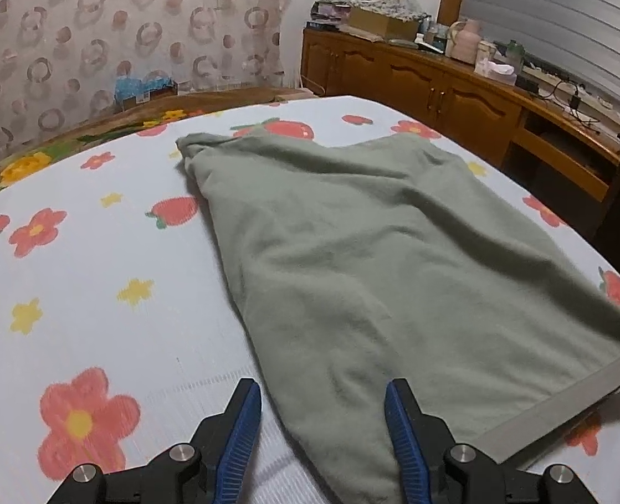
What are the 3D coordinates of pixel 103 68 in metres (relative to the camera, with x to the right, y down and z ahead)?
(-1.084, -1.023, 1.400)

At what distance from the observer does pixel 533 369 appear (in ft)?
0.438

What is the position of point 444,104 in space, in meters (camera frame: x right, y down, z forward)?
(0.545, -0.638, 1.272)

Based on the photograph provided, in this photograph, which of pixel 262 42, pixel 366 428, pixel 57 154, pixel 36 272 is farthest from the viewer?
pixel 262 42

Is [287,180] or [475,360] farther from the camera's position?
[287,180]

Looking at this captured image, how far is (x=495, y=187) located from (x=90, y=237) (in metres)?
0.324

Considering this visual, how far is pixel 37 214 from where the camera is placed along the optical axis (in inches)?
8.09

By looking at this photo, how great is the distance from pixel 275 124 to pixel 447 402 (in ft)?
0.947

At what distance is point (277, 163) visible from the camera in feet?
0.791

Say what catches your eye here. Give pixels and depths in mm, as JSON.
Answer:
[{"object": "flowered bed sheet", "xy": [82, 277], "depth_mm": 162}, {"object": "wooden cabinet", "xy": [415, 83], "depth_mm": 1358}]

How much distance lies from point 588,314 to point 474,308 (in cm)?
8.4

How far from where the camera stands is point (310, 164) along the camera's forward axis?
24.1 centimetres

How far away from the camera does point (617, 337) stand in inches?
5.64

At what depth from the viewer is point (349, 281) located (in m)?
0.156

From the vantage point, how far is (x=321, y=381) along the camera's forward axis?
12.0 cm

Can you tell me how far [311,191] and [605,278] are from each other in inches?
9.66

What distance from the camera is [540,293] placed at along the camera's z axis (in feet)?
0.548

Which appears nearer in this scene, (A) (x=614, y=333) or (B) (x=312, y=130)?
(A) (x=614, y=333)
